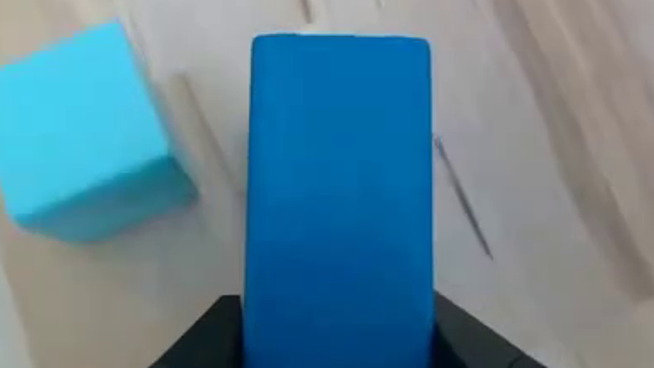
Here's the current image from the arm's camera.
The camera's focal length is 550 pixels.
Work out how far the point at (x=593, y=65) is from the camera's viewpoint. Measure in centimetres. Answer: 12.7 cm
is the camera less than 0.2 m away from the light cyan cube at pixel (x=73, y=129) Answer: yes
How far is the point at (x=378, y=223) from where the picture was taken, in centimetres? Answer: 8.0 cm
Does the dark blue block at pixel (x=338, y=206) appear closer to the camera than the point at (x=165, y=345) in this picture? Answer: yes
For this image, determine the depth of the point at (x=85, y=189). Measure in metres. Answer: 0.084 m
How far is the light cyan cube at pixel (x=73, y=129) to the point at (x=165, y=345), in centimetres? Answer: 4.8 cm
